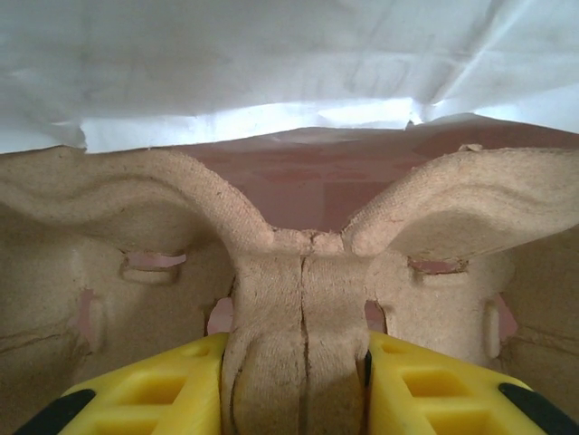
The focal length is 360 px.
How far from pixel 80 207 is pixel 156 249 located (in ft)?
0.100

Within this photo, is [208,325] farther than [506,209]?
Yes

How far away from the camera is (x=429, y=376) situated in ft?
0.232

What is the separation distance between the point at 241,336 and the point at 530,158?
70 mm

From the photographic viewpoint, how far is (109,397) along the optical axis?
61mm

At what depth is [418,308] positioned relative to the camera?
0.359 ft

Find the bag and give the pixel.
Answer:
(272, 54)

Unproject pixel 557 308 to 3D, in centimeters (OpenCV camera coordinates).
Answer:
(8.2, 2.8, 10.8)

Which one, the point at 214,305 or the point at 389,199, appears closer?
the point at 389,199

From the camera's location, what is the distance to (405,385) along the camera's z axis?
2.52 inches

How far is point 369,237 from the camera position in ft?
0.230

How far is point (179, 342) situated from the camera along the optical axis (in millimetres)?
109

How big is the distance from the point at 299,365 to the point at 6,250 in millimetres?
82

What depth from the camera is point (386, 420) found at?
0.201ft

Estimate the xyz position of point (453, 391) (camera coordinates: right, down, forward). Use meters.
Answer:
(0.031, 0.033, 0.067)

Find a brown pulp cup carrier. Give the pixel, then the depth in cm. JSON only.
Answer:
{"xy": [298, 273], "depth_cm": 7.3}

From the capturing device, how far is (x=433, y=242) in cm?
9.6

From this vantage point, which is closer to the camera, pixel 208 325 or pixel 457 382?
pixel 457 382

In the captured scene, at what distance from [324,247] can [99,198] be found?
4.9 cm
